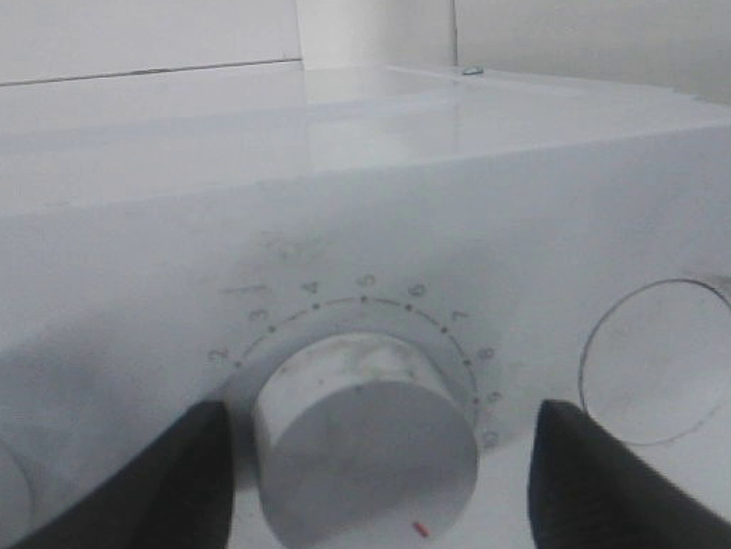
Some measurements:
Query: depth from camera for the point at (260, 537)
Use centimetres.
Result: 13.4 centimetres.
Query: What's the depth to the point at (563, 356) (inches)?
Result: 5.3 inches.
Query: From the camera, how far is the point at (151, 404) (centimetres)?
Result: 12.2 centimetres.
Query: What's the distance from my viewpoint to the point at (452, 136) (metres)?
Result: 0.143 metres.
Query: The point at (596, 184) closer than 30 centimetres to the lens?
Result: Yes.
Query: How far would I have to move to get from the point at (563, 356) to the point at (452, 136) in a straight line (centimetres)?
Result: 4.9 centimetres.
